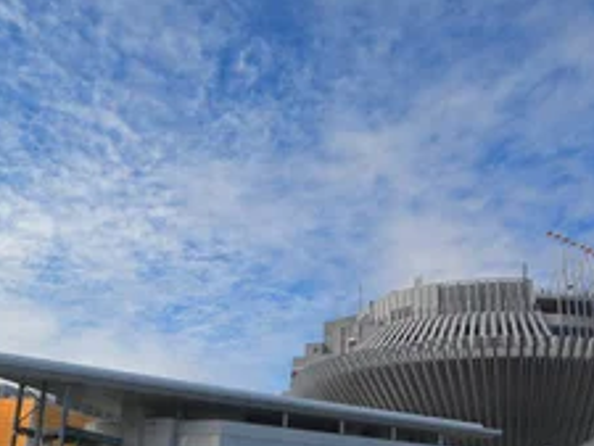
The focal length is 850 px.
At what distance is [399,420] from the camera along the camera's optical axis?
7166 cm

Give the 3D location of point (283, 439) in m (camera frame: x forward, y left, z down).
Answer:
(63.74, 1.01, 16.85)

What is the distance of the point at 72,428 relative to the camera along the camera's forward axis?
59750 mm

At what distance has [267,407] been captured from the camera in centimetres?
6505

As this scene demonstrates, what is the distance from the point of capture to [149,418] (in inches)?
2483

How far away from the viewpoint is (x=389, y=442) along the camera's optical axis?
70.9 meters

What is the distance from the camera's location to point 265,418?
224 ft

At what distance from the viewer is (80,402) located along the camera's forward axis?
63.9 meters

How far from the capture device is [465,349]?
259 ft

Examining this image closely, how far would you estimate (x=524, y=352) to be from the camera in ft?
256
